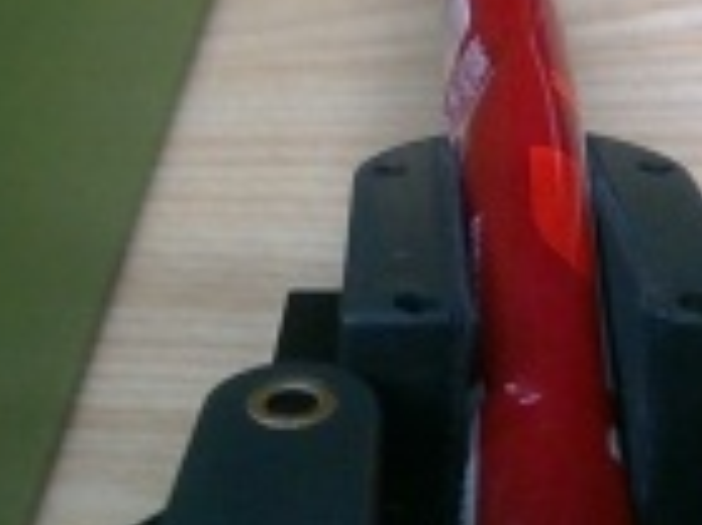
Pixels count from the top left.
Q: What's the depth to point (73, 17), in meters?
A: 0.136
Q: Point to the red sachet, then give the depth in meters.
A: (522, 174), 0.094 m
